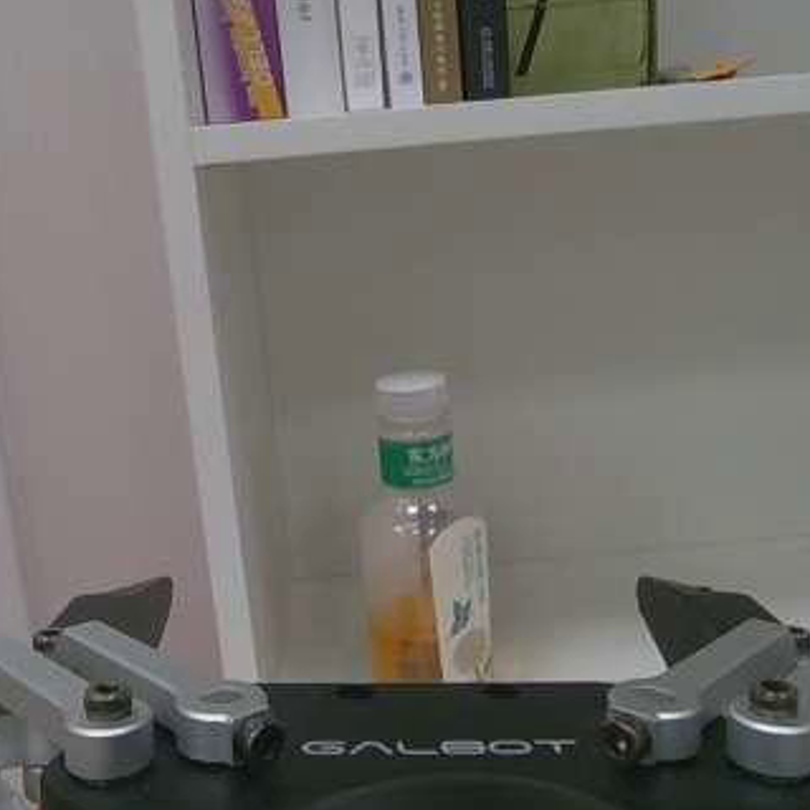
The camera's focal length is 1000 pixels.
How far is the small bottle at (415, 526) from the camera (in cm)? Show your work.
True span ≈ 4.7 cm
Opposite edges: (363, 526), (446, 526)
Apparent span = 446 − 363 = 83 px
Distance from the camera = focal length × true span / apparent span = 1000 × 4.7 / 83 = 56.6 cm
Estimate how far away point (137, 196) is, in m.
0.715
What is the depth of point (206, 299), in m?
0.486
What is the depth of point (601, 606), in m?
0.695
